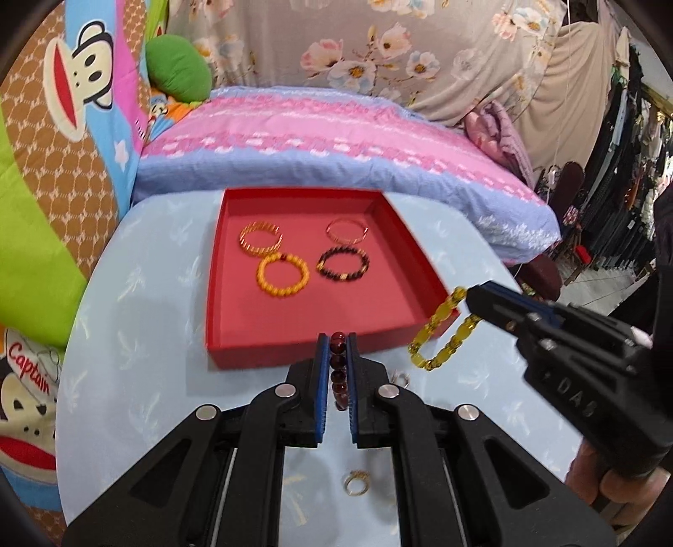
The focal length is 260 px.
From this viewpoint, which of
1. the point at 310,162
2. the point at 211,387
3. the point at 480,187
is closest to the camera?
the point at 211,387

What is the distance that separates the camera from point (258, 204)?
1.168 feet

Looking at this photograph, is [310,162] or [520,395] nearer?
[520,395]

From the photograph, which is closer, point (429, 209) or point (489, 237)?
point (429, 209)

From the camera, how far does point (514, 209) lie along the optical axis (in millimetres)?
605

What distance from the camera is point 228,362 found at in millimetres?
197

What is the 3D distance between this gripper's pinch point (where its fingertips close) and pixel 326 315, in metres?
0.145

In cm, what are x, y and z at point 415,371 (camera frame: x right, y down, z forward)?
(8.2, 10.2, 24.7)

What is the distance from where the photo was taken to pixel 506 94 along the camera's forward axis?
33.26 inches

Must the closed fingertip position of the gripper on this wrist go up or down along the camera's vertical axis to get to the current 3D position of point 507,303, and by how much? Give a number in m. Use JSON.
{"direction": "up", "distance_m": 0.019}

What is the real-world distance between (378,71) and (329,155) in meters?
0.836

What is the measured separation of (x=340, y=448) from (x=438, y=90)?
1.400 meters

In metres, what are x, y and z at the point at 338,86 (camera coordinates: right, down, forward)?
(0.009, -0.872, 0.980)

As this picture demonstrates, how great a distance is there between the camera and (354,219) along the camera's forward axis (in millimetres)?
406

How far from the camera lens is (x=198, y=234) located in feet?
1.061

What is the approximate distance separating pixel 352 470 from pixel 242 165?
0.487 meters

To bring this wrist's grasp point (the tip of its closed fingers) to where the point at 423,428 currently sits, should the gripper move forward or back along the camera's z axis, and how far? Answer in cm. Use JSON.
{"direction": "back", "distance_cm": 7.4}

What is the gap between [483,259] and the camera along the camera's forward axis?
0.405m

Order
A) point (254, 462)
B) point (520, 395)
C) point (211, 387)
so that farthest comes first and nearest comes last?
point (520, 395) > point (211, 387) > point (254, 462)

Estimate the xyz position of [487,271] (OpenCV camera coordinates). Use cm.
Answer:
(25.4, -0.3, 38.3)

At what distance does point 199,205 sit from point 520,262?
0.833 meters

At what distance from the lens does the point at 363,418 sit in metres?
0.067

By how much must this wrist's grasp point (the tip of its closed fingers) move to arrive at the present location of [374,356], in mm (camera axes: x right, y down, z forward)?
(39, 49, 120)

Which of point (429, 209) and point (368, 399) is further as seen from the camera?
point (429, 209)

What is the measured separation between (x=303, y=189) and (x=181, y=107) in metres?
0.624

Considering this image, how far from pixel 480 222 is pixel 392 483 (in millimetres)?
616

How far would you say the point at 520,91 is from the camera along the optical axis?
2.640ft
